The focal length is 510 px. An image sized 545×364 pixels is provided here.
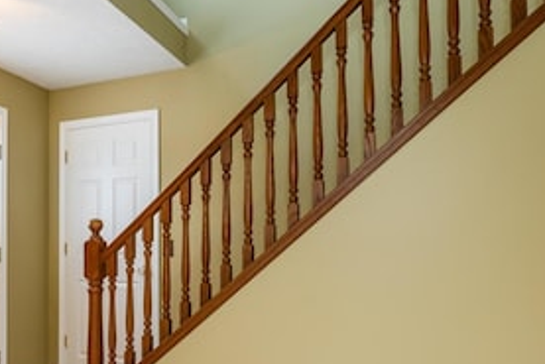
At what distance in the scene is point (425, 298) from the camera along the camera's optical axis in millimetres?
2308

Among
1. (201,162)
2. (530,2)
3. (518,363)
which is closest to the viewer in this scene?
(518,363)

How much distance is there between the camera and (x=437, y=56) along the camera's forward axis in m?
3.49

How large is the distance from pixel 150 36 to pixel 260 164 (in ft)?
3.77

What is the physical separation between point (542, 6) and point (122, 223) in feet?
9.26

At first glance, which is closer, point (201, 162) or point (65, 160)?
point (201, 162)

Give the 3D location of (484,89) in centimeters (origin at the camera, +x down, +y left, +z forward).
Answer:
(-35, -80, 238)

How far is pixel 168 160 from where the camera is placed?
3850mm

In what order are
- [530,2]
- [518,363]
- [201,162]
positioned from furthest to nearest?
1. [530,2]
2. [201,162]
3. [518,363]

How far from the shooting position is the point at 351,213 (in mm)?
2413

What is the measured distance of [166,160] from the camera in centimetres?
385

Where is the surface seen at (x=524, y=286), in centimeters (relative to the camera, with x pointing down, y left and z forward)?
(43, -93, 226)

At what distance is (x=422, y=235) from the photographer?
2.35 metres

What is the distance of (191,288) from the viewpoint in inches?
142

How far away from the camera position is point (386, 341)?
232cm

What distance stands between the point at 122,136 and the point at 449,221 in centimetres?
255

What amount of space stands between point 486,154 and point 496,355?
0.80m

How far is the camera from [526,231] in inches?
89.9

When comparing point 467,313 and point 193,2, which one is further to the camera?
point 193,2

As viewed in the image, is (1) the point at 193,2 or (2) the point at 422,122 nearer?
(2) the point at 422,122

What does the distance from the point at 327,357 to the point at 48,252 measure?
8.95 feet

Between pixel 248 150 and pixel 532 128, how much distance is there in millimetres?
1130

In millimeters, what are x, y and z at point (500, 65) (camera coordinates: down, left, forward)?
(-442, -851, 2380)
